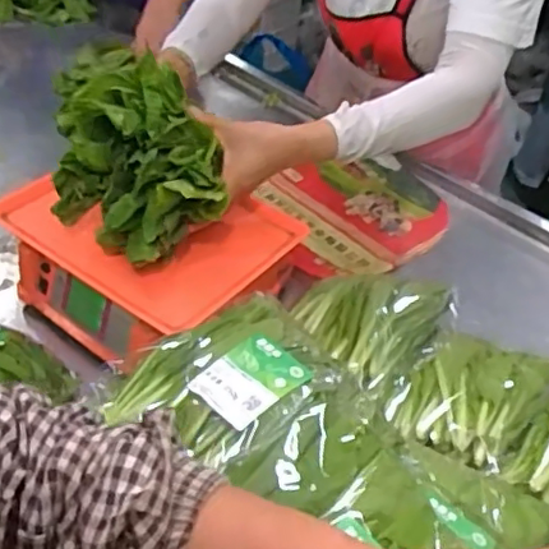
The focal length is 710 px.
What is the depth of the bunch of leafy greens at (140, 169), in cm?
74.1
